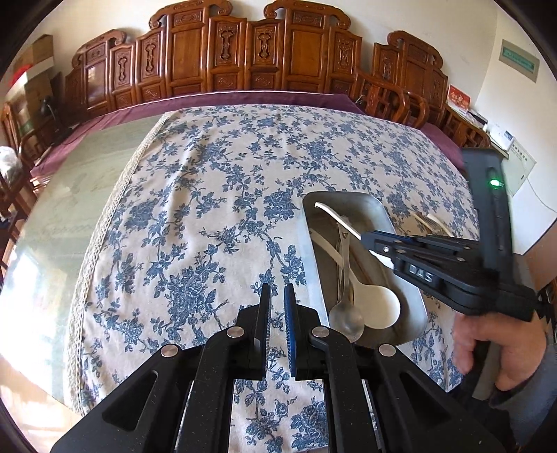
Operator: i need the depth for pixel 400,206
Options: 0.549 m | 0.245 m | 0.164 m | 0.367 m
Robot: 0.367 m
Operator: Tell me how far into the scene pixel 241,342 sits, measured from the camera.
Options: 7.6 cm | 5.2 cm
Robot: 7.6 cm
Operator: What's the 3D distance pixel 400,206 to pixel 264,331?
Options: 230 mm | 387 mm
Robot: 387 mm
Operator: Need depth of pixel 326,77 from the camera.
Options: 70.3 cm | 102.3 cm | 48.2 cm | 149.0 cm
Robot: 102.3 cm
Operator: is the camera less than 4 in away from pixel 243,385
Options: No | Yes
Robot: No
